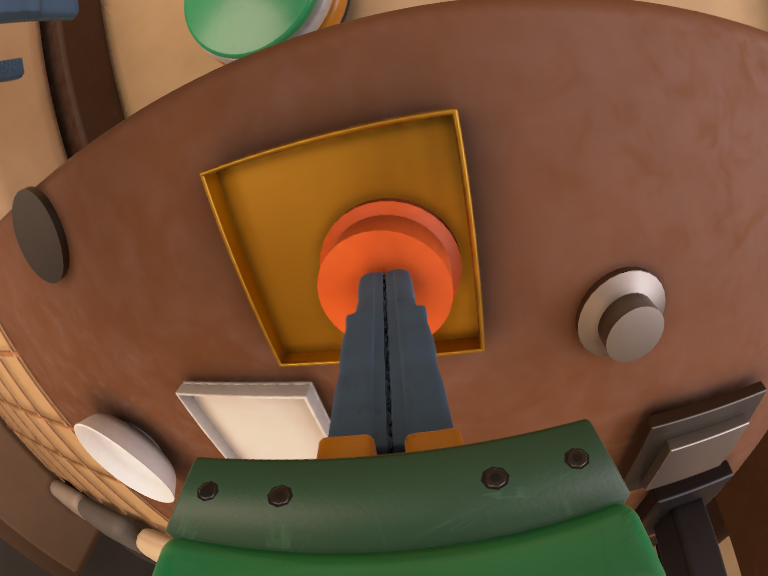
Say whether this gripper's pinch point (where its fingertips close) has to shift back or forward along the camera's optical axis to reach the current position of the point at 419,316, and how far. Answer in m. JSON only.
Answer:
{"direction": "back", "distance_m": 0.046}

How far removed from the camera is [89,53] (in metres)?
0.694

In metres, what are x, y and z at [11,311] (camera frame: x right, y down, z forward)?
(-0.558, 0.035, 0.322)

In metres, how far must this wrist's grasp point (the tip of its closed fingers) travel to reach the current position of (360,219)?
0.039

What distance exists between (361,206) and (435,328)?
0.074m

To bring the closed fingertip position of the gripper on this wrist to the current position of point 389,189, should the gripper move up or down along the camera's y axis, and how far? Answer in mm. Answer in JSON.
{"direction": "up", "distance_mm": 51}

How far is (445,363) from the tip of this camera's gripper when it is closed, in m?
0.103

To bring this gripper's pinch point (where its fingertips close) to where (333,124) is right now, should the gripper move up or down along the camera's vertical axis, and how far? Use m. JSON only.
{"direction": "up", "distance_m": 0.086}

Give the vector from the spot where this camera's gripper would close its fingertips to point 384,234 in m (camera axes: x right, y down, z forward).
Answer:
(-0.001, -0.024, -0.009)

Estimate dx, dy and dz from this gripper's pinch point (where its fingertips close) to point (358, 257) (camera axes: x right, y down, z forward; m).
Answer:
(-0.013, -0.014, -0.002)

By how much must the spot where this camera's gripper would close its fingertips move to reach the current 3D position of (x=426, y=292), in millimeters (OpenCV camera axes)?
(19, 3, 3)

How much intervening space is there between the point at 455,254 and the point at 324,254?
2.82 inches

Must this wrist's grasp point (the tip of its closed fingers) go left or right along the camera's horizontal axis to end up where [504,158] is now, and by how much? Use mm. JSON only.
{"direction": "right", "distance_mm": 62}

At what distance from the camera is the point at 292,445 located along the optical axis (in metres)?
0.314

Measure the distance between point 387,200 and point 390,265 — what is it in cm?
3.7

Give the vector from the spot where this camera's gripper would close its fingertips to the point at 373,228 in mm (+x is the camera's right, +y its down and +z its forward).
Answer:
(-6, -27, -7)

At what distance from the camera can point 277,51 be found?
0.510 feet

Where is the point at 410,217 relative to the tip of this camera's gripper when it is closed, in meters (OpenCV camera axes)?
(0.012, -0.035, 0.009)

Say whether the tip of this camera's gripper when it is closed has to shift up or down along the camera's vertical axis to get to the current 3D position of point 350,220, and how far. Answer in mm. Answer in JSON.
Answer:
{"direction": "up", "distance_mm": 35}

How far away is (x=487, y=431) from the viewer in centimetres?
28.1
